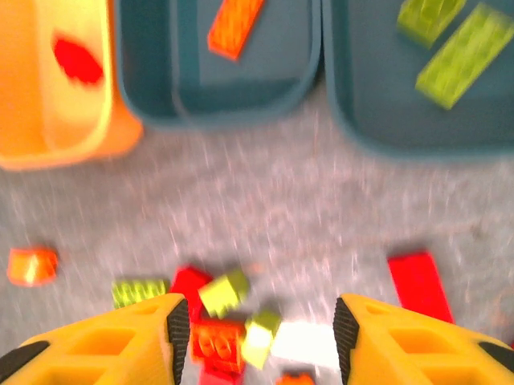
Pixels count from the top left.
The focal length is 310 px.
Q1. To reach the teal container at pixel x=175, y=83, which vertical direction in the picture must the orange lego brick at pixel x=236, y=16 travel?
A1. Down.

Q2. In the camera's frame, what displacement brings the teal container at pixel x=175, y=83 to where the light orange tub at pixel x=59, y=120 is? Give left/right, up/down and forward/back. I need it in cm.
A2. 14.5 cm to the left, then 2.5 cm down, then 4.7 cm forward.

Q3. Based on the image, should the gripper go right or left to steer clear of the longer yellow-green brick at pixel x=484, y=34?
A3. Left.

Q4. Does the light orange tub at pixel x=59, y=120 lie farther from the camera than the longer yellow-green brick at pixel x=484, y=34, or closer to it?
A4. Farther.

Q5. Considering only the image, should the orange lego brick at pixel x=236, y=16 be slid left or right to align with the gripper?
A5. Right.

